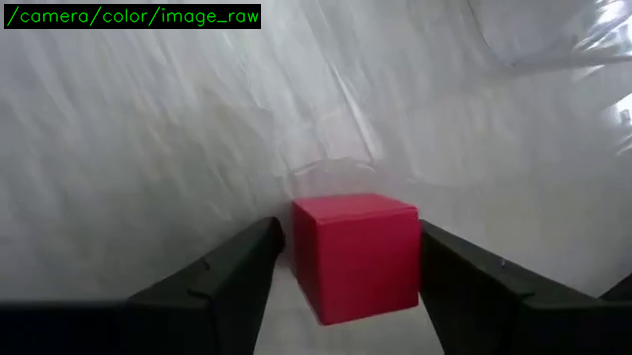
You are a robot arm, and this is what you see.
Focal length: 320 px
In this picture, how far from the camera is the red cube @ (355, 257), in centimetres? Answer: about 8.6 centimeters
